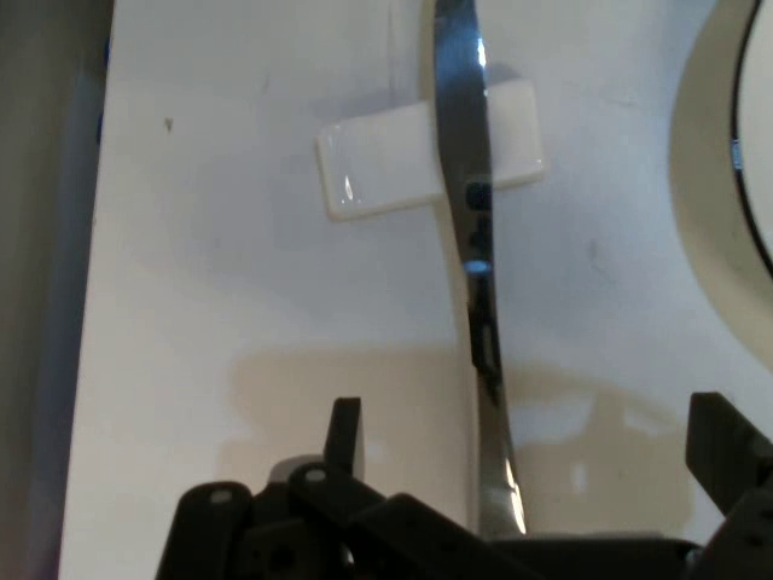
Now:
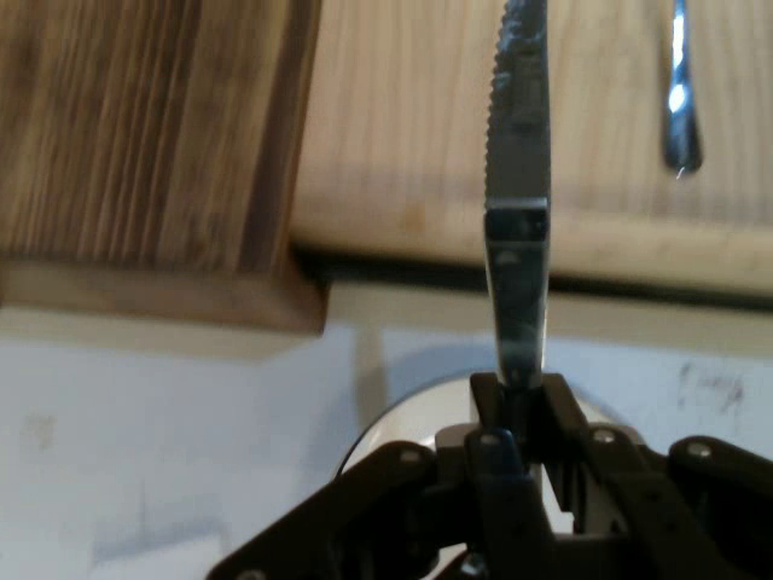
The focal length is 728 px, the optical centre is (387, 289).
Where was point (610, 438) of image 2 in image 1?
on the gripper
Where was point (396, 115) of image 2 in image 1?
out of view
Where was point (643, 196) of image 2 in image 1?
out of view
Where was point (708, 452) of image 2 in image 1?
on the gripper
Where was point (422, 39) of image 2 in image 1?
out of view
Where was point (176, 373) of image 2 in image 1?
out of view
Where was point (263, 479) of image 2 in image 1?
[582, 19]
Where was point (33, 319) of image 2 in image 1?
out of view
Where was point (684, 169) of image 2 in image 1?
out of view
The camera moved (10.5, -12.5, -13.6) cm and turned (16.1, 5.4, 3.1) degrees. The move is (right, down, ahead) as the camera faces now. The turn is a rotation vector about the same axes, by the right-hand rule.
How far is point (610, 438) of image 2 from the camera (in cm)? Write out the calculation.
In image 1: it moves with the camera, so can't triangulate
Depth ≈ 13.9 cm
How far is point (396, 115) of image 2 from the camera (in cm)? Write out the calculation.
In image 1: out of view, so can't triangulate
Depth ≈ 42.8 cm
